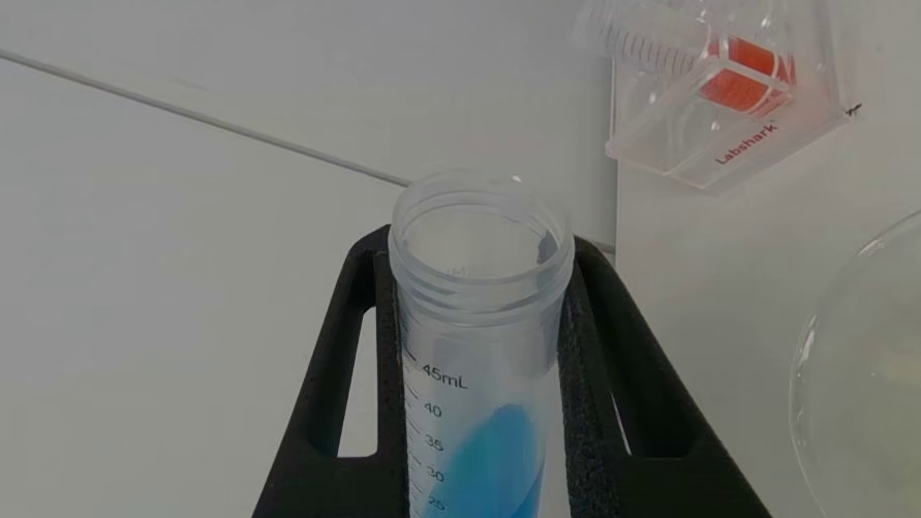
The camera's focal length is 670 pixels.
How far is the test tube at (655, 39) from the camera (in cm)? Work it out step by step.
True span ≈ 9.6 cm
Edges: (581, 8), (782, 92)
Apparent span = √((782 − 581)² + (92 − 8)²) = 218 px
Distance from the camera = focal length × true span / apparent span = 670 × 9.6 / 218 = 29.5 cm
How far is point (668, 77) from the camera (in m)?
0.307
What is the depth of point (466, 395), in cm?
11.8
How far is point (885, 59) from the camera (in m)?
0.286
